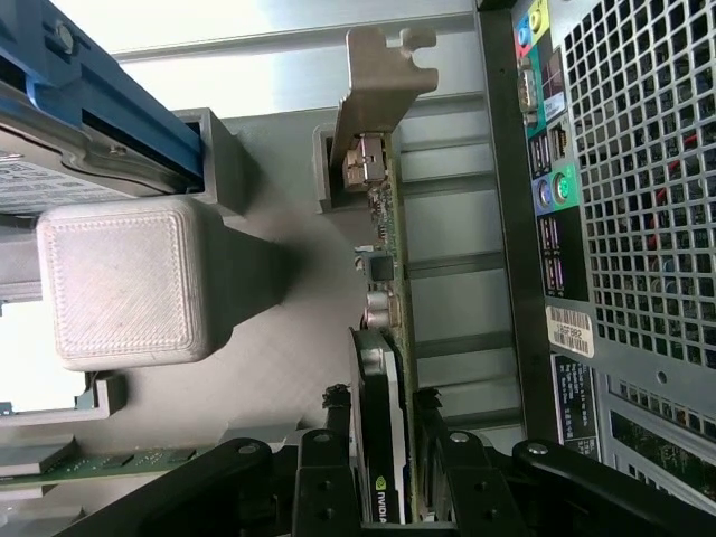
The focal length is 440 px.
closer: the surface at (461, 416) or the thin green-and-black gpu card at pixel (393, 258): The thin green-and-black gpu card at pixel (393, 258).
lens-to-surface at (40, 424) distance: 8.2 inches.
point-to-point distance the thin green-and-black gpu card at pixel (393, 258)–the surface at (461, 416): 4.6 inches.
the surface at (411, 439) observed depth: 5.4 inches.
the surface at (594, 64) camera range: 5.8 inches.
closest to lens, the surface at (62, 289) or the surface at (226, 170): The surface at (62, 289).
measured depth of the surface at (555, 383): 8.0 inches.
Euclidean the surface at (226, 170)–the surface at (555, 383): 6.9 inches.
